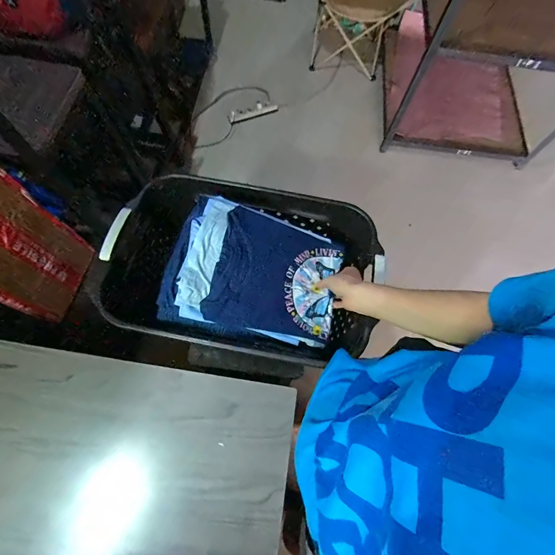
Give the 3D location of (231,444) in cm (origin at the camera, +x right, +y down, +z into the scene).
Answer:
(-7.7, 28.2, 52.4)

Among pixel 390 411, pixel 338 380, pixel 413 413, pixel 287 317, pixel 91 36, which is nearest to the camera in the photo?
pixel 413 413

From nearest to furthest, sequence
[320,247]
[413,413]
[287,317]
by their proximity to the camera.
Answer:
[413,413] → [287,317] → [320,247]

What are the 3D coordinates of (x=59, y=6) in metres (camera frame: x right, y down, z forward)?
(-0.841, -1.044, 1.196)

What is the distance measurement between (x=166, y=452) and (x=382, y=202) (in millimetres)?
1764

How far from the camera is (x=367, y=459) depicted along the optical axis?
25.9 cm

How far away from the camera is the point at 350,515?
28.3cm

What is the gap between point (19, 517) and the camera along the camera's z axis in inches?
18.45

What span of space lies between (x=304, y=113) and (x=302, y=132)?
112 millimetres

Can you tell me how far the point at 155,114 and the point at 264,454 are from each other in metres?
1.625

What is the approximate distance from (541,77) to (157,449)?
1.986 meters

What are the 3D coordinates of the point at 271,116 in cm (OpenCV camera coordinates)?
(-3.7, -97.0, 186.6)

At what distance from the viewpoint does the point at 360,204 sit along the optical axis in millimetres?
2061

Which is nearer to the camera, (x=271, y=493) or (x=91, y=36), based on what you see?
(x=271, y=493)

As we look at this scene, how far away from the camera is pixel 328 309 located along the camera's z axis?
2.170 ft

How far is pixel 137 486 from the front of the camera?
49.6 centimetres

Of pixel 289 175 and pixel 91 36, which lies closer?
pixel 91 36

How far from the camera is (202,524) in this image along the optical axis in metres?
0.481

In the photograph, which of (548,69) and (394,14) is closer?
(548,69)

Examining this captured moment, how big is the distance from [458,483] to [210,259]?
507 millimetres

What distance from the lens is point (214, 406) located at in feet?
1.793

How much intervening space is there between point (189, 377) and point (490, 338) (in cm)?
48.2

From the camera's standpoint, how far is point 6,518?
0.468 metres
